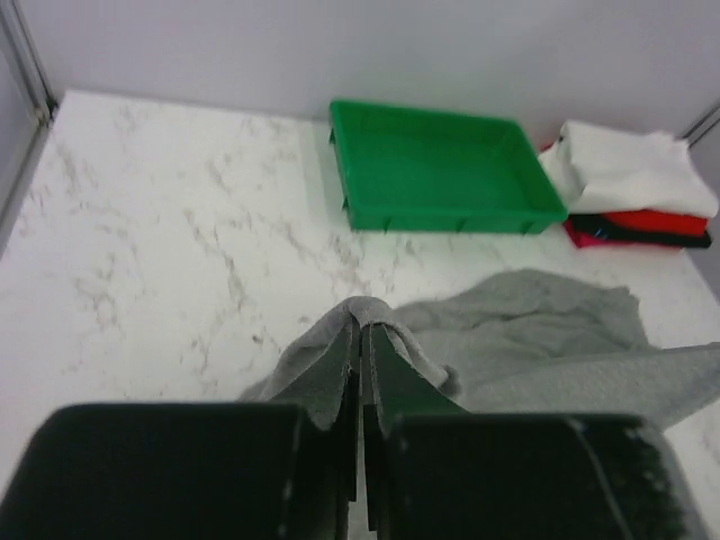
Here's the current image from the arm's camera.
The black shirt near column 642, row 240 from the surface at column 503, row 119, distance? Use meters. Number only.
0.33
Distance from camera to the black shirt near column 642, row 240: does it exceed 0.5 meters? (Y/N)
Y
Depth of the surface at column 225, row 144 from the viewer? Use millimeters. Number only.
692
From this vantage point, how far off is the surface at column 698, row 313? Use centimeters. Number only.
76
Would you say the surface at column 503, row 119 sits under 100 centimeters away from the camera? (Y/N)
Y
